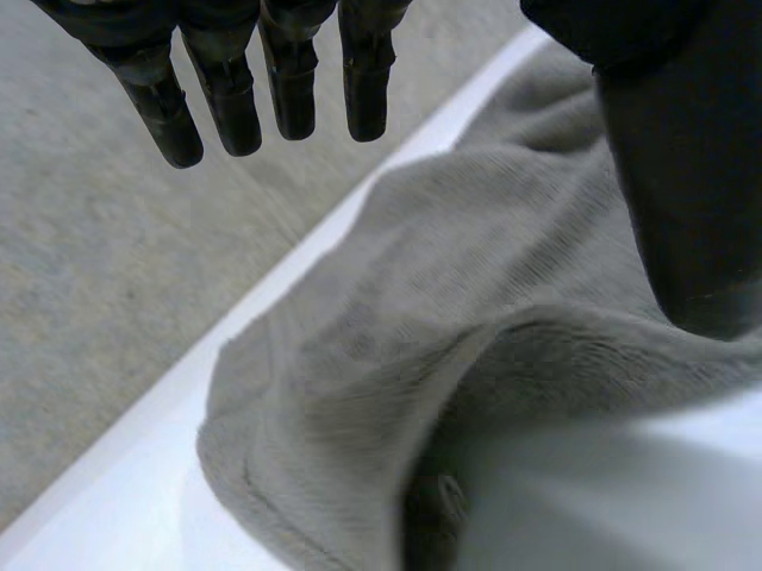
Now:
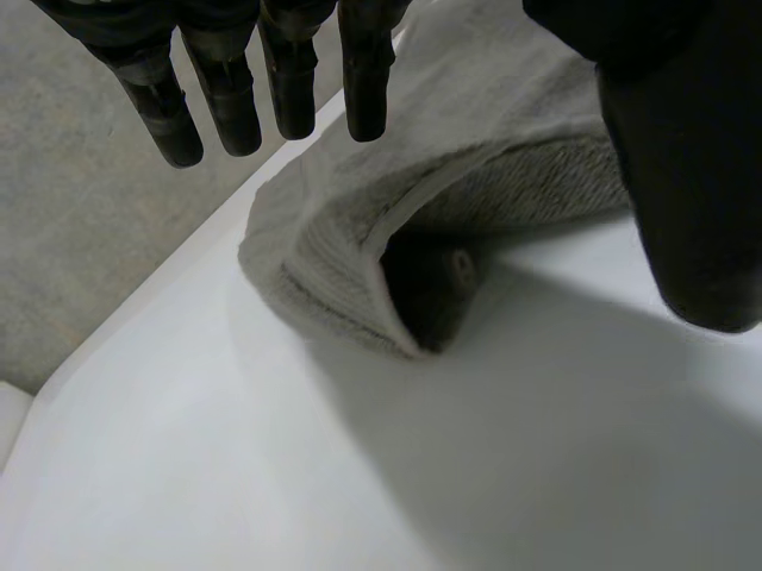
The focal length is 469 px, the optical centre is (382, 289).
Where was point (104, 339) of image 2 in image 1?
[34, 525]
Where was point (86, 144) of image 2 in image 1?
[40, 304]
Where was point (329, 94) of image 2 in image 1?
[295, 242]
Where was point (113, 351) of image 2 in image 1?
[42, 548]
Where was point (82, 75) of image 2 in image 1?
[45, 237]
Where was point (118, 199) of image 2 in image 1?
[70, 358]
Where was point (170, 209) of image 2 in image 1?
[127, 365]
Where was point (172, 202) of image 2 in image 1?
[129, 357]
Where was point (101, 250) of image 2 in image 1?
[45, 414]
